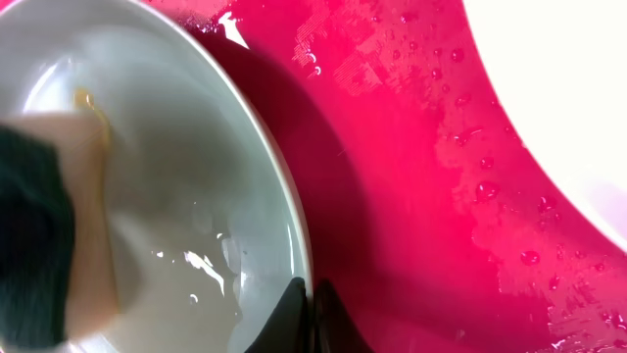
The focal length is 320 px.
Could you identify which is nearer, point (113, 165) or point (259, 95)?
point (259, 95)

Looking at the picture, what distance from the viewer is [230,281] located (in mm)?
114

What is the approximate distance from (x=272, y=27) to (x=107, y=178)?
0.300ft

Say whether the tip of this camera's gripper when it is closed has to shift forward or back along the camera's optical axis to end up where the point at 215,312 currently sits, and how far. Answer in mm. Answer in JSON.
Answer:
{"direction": "forward", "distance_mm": 24}

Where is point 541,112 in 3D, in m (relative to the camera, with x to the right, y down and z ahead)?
(0.055, -0.015, 0.075)

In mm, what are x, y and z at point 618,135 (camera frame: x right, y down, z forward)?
(69, -9, 70)

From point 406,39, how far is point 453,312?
0.251ft

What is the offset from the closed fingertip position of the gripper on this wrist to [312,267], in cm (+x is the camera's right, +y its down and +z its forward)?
(0.1, -0.6, 0.7)

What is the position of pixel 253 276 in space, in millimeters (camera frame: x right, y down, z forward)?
(-20, 35, 110)

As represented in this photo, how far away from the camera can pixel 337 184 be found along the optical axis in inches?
3.82

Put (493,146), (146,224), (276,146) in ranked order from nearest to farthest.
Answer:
(493,146)
(276,146)
(146,224)

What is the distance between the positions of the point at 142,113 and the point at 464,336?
0.426 feet

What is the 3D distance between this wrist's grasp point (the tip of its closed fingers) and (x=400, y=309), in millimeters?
28

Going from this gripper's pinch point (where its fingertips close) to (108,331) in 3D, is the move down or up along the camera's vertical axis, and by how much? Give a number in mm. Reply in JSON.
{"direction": "down", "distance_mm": 35}

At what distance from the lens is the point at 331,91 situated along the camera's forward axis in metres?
0.093

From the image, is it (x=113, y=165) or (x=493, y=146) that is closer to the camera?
(x=493, y=146)

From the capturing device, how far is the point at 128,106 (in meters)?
0.120

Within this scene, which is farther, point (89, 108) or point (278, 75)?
point (89, 108)

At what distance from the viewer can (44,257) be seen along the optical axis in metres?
0.118

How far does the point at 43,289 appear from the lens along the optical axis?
0.117 meters

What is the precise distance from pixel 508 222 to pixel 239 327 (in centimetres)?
9.5

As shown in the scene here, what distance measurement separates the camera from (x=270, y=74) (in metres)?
0.100

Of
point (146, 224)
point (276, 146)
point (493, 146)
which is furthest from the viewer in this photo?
point (146, 224)

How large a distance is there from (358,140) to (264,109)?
0.032 m

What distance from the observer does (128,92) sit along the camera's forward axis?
4.67 inches

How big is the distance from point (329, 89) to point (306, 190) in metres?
0.032

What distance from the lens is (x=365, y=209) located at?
9.5 centimetres
